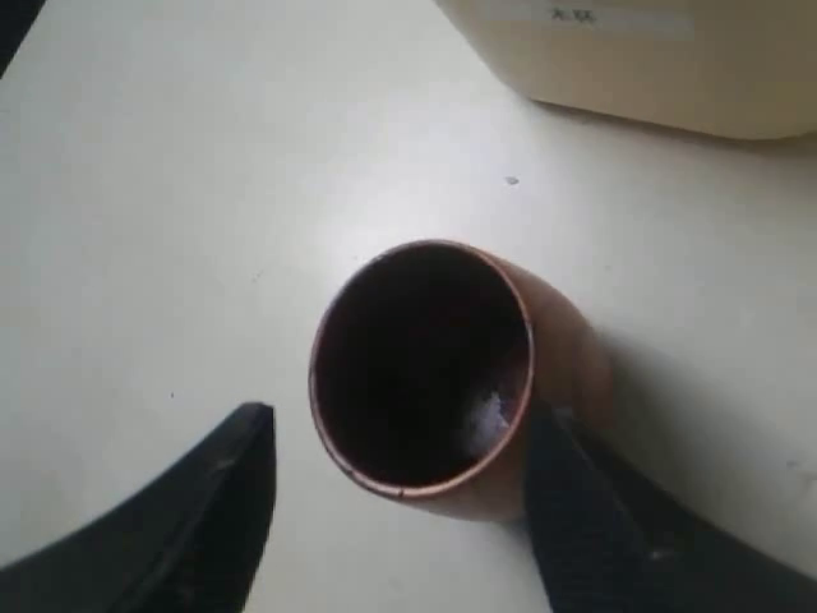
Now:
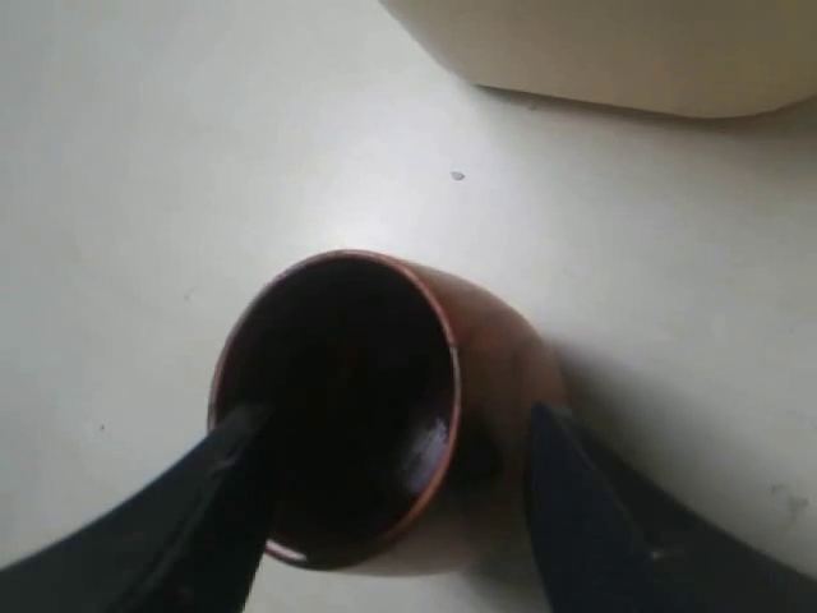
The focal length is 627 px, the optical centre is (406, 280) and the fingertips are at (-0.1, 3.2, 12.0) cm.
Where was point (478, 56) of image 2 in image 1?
[534, 74]
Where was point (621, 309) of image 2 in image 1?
[657, 303]
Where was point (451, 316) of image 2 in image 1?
[526, 297]
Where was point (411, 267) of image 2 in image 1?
[490, 256]
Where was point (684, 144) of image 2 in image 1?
[717, 162]
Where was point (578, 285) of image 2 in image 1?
[620, 281]
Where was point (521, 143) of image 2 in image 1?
[570, 154]
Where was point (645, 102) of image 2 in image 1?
[684, 123]
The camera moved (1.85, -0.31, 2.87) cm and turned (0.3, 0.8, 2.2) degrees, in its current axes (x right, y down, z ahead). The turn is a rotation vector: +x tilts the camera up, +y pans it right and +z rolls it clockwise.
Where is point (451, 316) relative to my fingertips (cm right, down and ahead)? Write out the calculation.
Match in image 1: (526, 297)
Lens distortion: small
With the camera's turn undone = (526, 297) rotated by (-0.3, -0.8, -2.2) degrees = (518, 296)
Shift in x = 518 − 451 = 67 px
Pixels from centre = 518 − 406 = 112 px
Depth = (focal length × move right − pixels from centre × move ahead) / shift = (627 × 1.85 − 112 × 2.87) / 67 = (1159.95 − 321.44) / 67 = 838.51 / 67 = 12.5 cm
Right of the camera = (x − centre x) × depth / focal length = (451 − 406) × 12.5 / 627 = 0.9 cm
Down from the camera = (y − centre y) × depth / focal length = (316 − 280) × 12.5 / 627 = 0.7 cm
Offset = (right, down, depth) − fingertips = (0.9, 0.7, 12.5) − (-0.1, 3.2, 12.0) = (1.0, -2.5, 0.5) cm
Between the fingers? no
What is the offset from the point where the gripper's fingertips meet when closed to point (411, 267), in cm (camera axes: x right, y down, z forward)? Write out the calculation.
Match in image 1: (490, 256)
Lens distortion: small
With the camera's turn undone = (490, 256) rotated by (-0.3, -0.8, -2.2) degrees = (480, 256)
Shift in x = 480 − 411 = 69 px
Pixels from centre = 480 − 406 = 74 px
Depth = (focal length × move right − pixels from centre × move ahead) / shift = (627 × 1.85 − 74 × 2.87) / 69 = (1159.95 − 212.38) / 69 = 947.57 / 69 = 13.7 cm
Right of the camera = (x − centre x) × depth / focal length = (411 − 406) × 13.7 / 627 = 0.1 cm
Down from the camera = (y − centre y) × depth / focal length = (267 − 280) × 13.7 / 627 = -0.3 cm
Offset = (right, down, depth) − fingertips = (0.1, -0.3, 13.7) − (-0.1, 3.2, 12.0) = (0.2, -3.5, 1.7) cm
Between the fingers? no
